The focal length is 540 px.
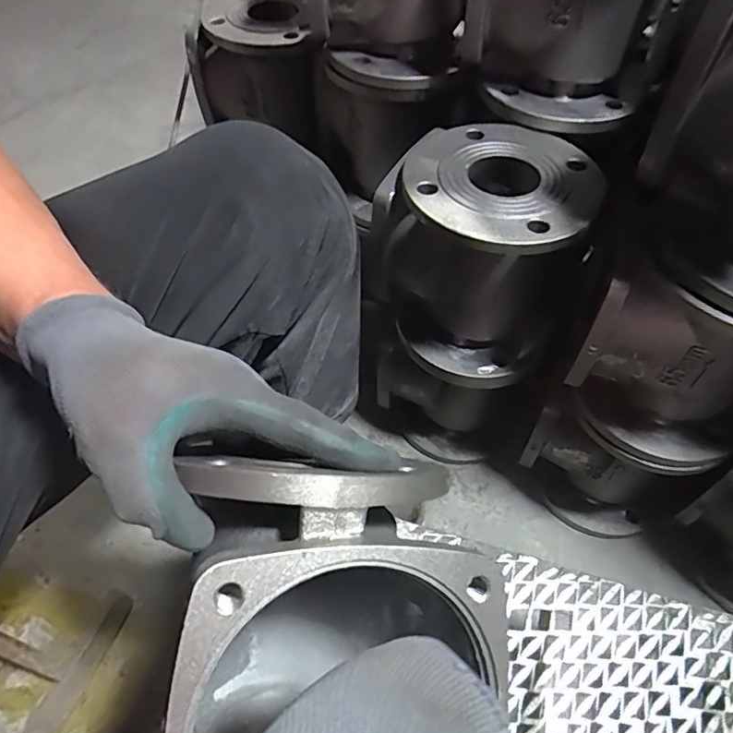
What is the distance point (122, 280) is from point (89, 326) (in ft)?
0.269

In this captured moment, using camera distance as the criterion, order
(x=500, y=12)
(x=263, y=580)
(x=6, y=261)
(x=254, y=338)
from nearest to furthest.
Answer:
1. (x=263, y=580)
2. (x=6, y=261)
3. (x=254, y=338)
4. (x=500, y=12)

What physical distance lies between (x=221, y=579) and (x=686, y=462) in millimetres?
463

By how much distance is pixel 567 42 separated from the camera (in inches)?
18.85

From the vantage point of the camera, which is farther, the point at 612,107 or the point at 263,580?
the point at 612,107

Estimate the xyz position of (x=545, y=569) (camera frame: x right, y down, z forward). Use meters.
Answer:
(0.152, 0.172, 0.458)

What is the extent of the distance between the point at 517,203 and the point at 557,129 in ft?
0.421

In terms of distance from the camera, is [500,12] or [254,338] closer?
[254,338]

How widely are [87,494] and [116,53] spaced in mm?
1268

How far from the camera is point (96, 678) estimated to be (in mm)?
579

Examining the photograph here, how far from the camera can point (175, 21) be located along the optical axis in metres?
1.590

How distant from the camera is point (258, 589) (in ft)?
0.734

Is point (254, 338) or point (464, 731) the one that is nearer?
point (464, 731)

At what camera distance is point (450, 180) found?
0.461 m

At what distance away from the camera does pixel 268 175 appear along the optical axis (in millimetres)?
320

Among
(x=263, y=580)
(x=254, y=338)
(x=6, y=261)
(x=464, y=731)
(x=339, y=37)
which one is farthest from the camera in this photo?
(x=339, y=37)

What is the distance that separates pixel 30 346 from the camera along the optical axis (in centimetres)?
27.7

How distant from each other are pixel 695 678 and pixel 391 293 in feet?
1.404

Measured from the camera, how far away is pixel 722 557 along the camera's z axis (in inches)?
24.49

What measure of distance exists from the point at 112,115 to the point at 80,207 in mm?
1130

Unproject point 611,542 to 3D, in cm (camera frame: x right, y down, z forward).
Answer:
(30.7, 22.0, 67.0)

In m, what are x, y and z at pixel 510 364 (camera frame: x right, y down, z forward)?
(0.150, -0.002, 0.557)

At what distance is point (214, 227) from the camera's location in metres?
0.325
